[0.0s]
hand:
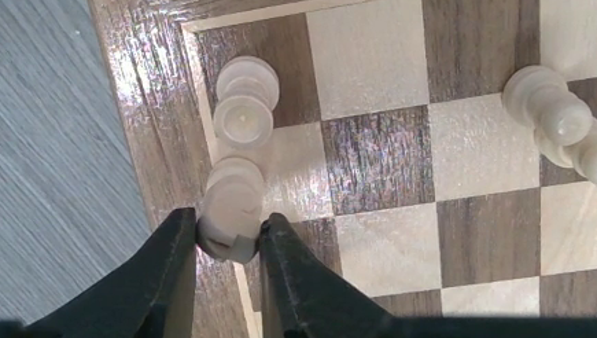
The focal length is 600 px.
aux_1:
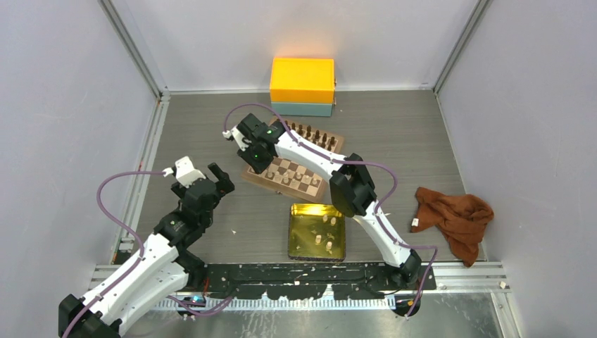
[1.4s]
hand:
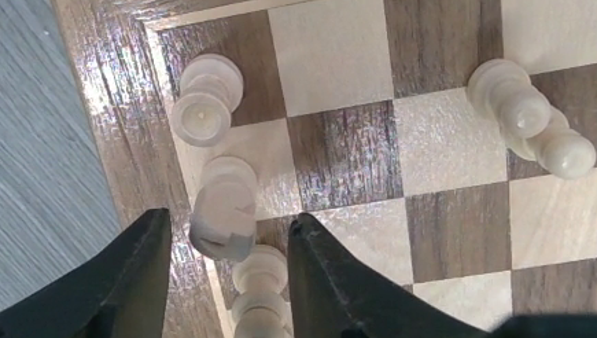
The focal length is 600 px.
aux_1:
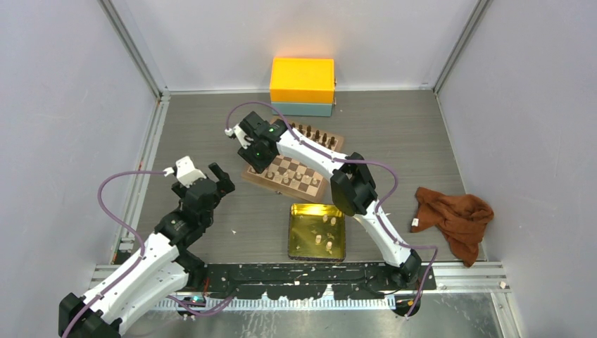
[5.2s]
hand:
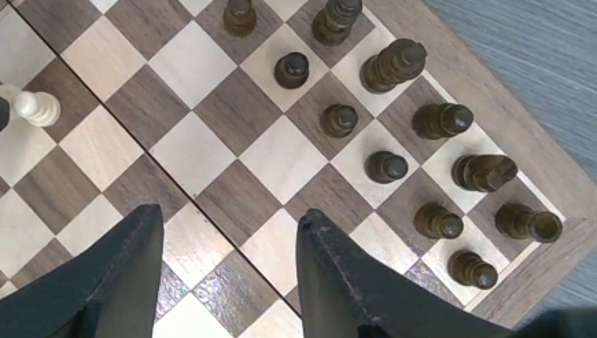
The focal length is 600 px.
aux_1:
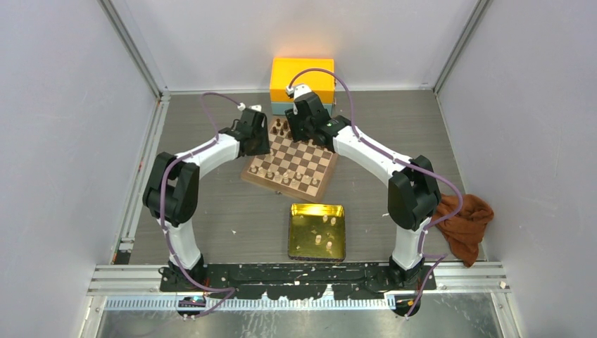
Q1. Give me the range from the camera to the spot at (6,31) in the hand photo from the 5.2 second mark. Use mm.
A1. Its depth is about 264 millimetres.

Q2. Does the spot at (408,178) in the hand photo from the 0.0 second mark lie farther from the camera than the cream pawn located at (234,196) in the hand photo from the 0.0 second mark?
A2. yes

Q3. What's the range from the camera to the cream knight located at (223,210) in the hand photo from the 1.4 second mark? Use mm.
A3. Looks like 148 millimetres.

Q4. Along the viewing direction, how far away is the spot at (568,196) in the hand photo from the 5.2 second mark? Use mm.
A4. The spot at (568,196) in the hand photo from the 5.2 second mark sits about 291 millimetres away.

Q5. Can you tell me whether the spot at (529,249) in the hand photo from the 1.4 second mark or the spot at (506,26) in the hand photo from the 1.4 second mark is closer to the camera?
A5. Pretty sure it's the spot at (506,26) in the hand photo from the 1.4 second mark.

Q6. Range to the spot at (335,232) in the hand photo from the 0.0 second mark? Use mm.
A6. 183 millimetres, roughly.

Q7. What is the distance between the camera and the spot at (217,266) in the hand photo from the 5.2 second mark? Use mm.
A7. 275 millimetres or so.

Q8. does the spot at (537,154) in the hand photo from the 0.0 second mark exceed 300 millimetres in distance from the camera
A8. no

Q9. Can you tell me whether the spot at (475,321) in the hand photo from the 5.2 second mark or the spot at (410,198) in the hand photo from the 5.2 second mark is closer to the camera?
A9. The nearer one is the spot at (475,321) in the hand photo from the 5.2 second mark.

